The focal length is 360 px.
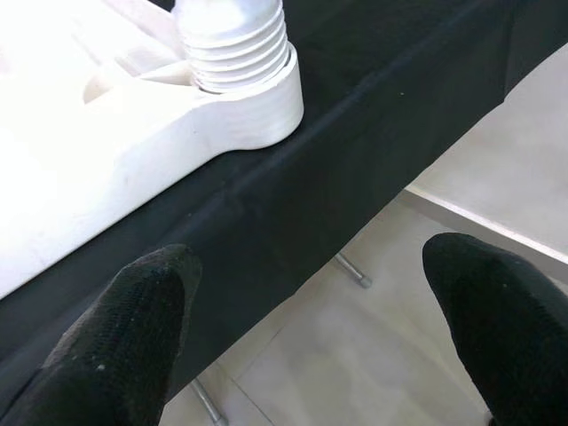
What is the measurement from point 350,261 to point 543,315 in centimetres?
96.7

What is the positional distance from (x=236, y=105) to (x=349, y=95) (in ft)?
0.261

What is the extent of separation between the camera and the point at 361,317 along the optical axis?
91.1 centimetres

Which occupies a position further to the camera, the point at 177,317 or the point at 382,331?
the point at 382,331

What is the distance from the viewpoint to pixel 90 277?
0.201 m

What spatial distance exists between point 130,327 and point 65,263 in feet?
0.581

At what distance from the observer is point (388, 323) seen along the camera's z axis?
2.900ft

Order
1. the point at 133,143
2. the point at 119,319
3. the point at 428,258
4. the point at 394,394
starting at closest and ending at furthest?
the point at 119,319 < the point at 428,258 < the point at 133,143 < the point at 394,394

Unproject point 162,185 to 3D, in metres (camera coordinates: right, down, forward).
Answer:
(-0.077, -0.016, 0.223)

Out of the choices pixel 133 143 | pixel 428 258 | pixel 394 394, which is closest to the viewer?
pixel 428 258

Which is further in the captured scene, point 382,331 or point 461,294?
point 382,331

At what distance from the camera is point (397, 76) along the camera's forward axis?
0.795ft

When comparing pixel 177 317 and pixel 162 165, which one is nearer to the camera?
pixel 177 317

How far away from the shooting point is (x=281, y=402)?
32.94 inches

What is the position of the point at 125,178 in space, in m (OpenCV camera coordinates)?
(-0.094, -0.019, 0.209)

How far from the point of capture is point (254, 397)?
85.8cm

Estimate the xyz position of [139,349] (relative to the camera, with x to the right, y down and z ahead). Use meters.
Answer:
(-0.026, 0.025, 0.064)

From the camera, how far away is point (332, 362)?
864 millimetres

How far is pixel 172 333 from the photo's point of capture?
0.248ft

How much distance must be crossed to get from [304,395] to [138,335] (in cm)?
87.5

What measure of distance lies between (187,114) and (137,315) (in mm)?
156

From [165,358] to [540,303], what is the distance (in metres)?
0.072

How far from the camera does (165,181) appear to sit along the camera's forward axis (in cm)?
22.3
